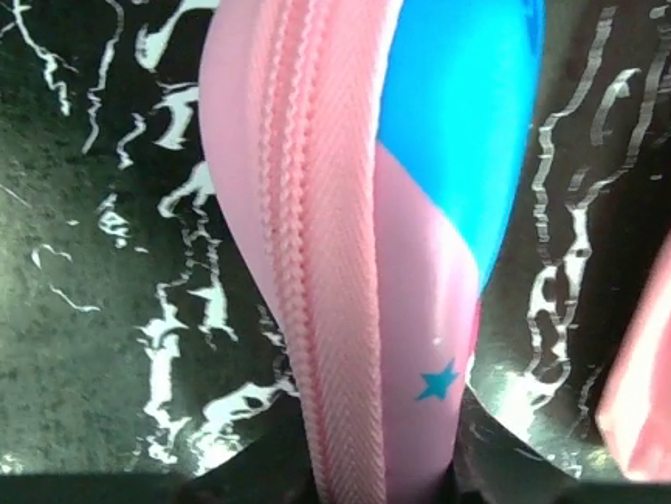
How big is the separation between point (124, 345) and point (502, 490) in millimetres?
130

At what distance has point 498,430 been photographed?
0.309ft

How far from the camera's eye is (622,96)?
208 mm

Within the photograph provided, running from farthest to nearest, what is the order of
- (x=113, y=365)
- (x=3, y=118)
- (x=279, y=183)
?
(x=113, y=365)
(x=3, y=118)
(x=279, y=183)

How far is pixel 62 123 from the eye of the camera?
144 mm

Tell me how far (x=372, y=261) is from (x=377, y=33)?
2.6 centimetres

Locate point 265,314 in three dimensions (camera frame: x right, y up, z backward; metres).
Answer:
(-0.021, -0.019, -0.187)

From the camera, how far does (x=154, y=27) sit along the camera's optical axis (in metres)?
0.143

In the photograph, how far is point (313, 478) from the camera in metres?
0.079

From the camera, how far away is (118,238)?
0.160 m

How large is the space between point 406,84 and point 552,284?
7.32 inches

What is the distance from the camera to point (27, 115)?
14.1cm

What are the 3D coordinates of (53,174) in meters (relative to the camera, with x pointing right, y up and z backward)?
(-0.065, 0.018, -0.148)

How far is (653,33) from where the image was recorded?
0.661 feet

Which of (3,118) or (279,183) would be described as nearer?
(279,183)

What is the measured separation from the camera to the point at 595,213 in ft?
0.749

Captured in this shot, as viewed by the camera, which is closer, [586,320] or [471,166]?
[471,166]

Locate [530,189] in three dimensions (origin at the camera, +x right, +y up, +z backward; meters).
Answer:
(0.069, 0.022, -0.210)

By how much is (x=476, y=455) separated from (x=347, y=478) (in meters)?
0.019

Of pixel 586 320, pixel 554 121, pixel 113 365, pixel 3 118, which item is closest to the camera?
pixel 3 118

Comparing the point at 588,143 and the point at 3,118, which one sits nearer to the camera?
the point at 3,118

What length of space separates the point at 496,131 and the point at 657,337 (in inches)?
7.59
